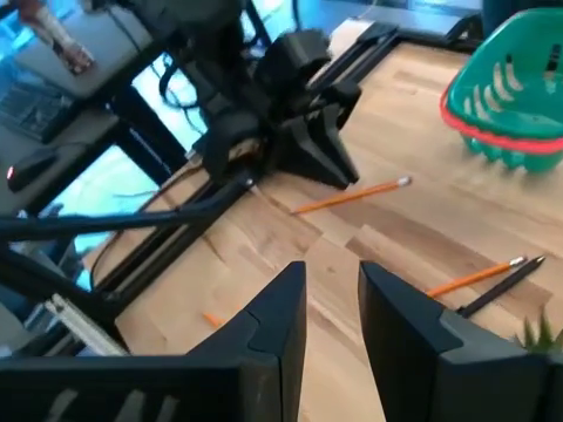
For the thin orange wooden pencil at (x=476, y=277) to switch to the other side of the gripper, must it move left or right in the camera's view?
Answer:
left
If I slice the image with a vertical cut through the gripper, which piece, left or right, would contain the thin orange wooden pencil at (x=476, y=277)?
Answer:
right
